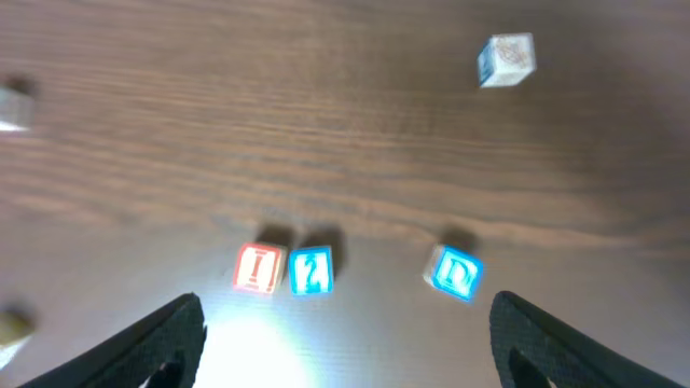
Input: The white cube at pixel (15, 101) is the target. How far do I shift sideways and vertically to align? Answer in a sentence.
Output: The in-plane displacement between the gripper axis and the white cube at pixel (15, 101) amounts to 279 mm to the left and 19 mm up.
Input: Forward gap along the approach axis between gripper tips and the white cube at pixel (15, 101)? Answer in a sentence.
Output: The axial distance from the jaws to the white cube at pixel (15, 101) is 227 mm.
